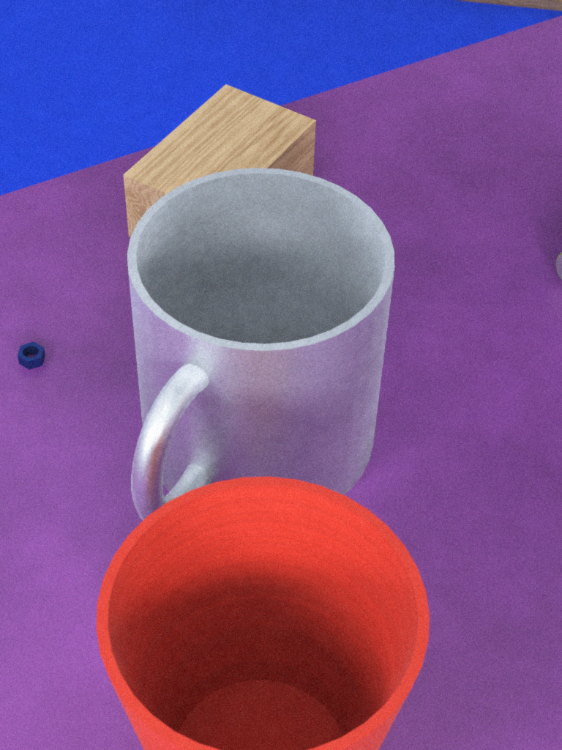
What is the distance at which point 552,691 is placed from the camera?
421 mm

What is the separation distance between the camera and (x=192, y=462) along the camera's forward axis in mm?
446

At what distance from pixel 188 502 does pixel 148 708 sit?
0.209 feet

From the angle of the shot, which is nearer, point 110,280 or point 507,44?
point 110,280

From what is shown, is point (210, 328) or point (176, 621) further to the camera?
point (210, 328)

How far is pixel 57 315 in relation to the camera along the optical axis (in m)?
0.531

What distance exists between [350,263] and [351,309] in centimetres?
2.2

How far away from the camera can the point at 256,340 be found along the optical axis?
1.689 feet

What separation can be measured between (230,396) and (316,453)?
0.045 m

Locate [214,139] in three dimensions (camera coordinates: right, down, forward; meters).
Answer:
(-0.029, -0.103, 0.556)

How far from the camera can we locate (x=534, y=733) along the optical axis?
0.411 meters

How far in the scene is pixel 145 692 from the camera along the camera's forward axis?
1.208ft

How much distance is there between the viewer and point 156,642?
0.373 m

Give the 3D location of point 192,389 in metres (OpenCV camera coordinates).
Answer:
(-0.028, 0.004, 0.400)

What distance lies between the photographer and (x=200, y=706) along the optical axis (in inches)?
16.14

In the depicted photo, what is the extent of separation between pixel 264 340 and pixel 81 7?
155.0 cm

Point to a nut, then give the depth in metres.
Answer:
[29,351], 0.515 metres

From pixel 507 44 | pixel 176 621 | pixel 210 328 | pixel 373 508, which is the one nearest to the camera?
pixel 176 621
